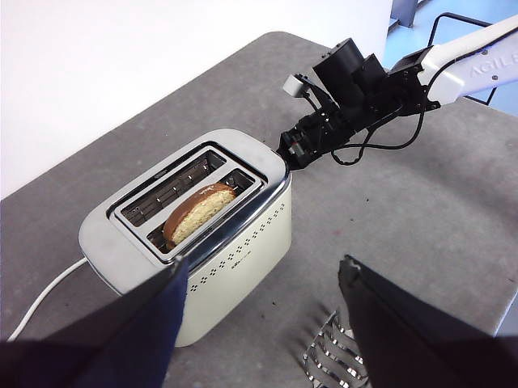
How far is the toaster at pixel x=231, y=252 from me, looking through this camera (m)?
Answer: around 0.416 m
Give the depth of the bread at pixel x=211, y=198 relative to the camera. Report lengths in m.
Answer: around 0.422 m
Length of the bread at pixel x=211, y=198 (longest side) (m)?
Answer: around 0.093 m
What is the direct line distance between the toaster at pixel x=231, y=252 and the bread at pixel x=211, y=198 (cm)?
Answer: around 6.6 cm
